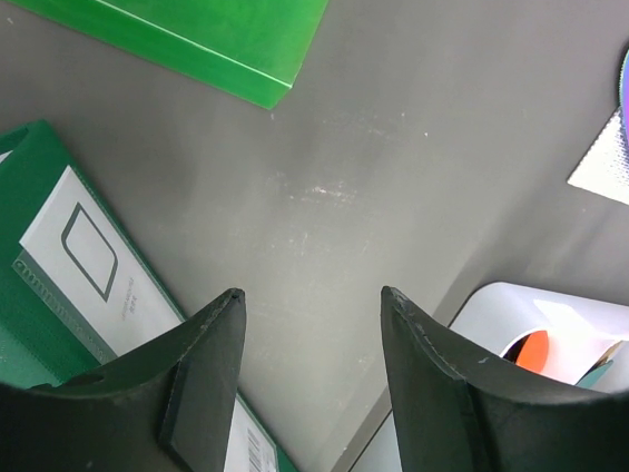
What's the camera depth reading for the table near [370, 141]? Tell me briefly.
I'd estimate 17.8 centimeters.
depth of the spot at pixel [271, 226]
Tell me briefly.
Around 18.8 centimeters.
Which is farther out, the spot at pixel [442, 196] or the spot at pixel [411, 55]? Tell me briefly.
The spot at pixel [442, 196] is farther.
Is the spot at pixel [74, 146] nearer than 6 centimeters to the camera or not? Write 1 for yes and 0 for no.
0
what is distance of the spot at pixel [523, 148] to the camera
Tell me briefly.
Approximately 19.8 centimeters.
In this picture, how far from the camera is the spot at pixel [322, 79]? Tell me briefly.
16.0 centimeters.
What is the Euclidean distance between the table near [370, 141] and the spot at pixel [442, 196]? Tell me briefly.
4.8 centimeters
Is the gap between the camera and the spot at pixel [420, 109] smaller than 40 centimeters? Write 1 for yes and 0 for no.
1
